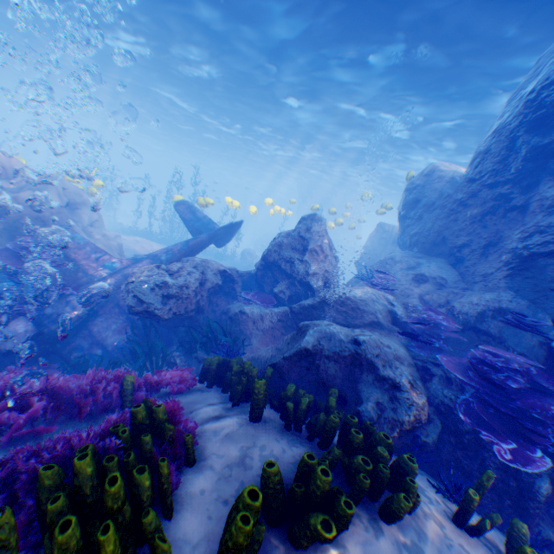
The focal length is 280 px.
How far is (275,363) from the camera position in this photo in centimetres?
512

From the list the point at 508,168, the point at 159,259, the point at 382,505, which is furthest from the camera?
the point at 159,259

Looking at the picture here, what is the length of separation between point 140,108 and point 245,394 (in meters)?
34.1

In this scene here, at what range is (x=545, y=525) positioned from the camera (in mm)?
4113

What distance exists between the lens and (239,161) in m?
41.8

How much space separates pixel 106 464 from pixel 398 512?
273 cm

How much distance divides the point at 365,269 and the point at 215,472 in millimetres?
8706

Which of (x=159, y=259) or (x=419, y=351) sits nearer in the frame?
(x=419, y=351)

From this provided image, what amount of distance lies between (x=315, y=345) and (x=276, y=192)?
208 ft

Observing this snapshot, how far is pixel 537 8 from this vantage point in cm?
842

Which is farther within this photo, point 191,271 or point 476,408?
point 191,271

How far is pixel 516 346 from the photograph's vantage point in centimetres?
578

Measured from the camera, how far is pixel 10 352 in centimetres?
657

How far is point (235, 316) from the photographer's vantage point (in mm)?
8422

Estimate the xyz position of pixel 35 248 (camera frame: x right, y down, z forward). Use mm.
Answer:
(-6776, -788, 7758)

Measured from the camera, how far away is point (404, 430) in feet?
14.7

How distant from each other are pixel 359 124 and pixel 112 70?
19.2 metres

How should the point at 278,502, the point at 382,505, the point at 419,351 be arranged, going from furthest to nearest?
the point at 419,351
the point at 382,505
the point at 278,502

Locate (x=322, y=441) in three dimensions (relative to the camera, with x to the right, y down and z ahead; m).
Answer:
(0.57, 2.09, 3.50)

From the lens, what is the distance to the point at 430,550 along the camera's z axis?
2.72 m

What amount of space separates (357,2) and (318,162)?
21.5 m

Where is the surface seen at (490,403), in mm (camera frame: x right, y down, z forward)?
(3493, 2076, 4535)

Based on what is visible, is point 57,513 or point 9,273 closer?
point 57,513
